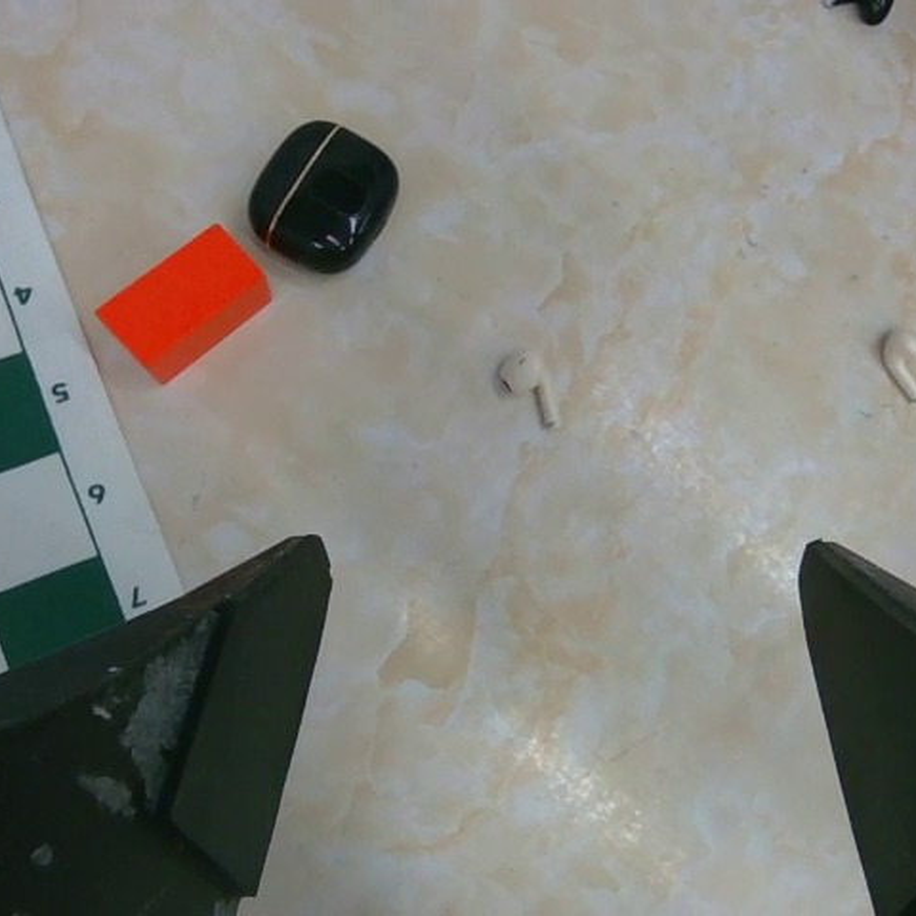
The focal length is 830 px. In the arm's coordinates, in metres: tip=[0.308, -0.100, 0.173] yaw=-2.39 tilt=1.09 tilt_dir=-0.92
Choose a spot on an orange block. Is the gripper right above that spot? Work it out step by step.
Orange block: at (197, 294)
Where the gripper would land: (474, 599)
Gap right in the picture ≈ -0.097 m
Gap up in the picture ≈ 0.098 m
Picture right, in the arm's axes = (cos(yaw), sin(yaw)) = (cos(-2.39), sin(-2.39)) = (-0.731, -0.683)
Picture up, in the arm's axes = (-sin(yaw), cos(yaw)) = (0.683, -0.731)
Move = gap right · picture right + gap up · picture up = -0.097 · (-0.731, -0.683) + 0.098 · (0.683, -0.731) = (0.138, -0.005) m
Target = tip + move = (0.308, -0.100) + (0.138, -0.005) = (0.446, -0.105) m
Distance to move = √(0.138² + (-0.005)²) = 0.138 m
Lined up (within 0.02 m)? 0.138 ≥ 0.02, so no
